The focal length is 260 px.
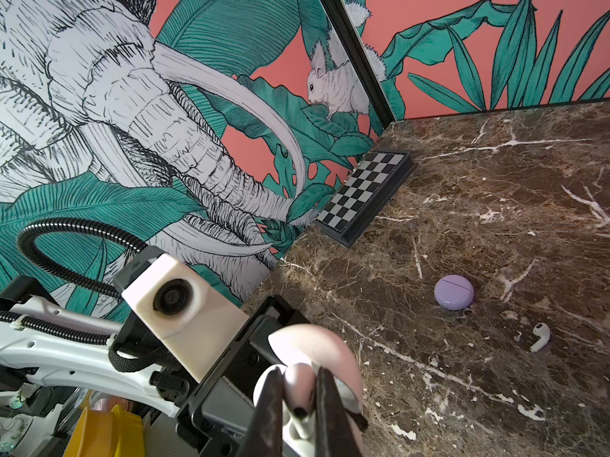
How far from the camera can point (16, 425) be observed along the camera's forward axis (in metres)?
0.83

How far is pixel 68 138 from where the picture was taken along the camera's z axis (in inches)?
18.92

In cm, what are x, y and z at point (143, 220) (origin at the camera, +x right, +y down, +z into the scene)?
(-37.2, -1.6, 57.7)

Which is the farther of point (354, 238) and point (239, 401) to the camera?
point (354, 238)

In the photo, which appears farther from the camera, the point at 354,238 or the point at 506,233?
the point at 354,238

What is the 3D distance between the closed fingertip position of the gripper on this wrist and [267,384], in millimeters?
17

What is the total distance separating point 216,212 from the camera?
654 mm

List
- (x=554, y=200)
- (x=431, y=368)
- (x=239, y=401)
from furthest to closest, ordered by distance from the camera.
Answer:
(x=554, y=200) → (x=431, y=368) → (x=239, y=401)

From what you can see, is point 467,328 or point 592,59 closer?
point 467,328

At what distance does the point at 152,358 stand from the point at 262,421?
0.20 metres

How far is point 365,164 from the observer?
677 mm

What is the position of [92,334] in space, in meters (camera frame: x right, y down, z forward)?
(-0.254, 0.118, 0.292)

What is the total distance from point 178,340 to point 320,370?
0.328 ft

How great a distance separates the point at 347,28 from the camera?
2.302 ft

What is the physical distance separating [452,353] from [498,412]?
0.07 metres

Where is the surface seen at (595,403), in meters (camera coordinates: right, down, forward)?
(0.278, 0.157, 0.251)

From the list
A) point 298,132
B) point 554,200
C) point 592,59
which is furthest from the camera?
point 298,132

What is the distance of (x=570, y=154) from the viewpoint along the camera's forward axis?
1.364ft

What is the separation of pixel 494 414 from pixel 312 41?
2.562 feet

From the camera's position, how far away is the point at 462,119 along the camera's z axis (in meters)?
0.61

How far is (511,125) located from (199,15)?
2.171 feet

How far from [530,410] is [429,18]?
661 millimetres

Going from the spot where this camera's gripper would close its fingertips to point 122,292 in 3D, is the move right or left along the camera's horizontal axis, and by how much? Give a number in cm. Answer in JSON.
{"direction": "left", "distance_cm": 9.2}

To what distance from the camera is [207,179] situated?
2.049ft

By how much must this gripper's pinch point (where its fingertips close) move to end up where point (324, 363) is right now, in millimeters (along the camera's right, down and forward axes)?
(12, -5, 3)

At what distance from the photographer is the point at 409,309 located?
0.41m

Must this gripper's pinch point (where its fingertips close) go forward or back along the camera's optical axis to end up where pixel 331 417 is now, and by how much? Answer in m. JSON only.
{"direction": "back", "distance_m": 0.026}
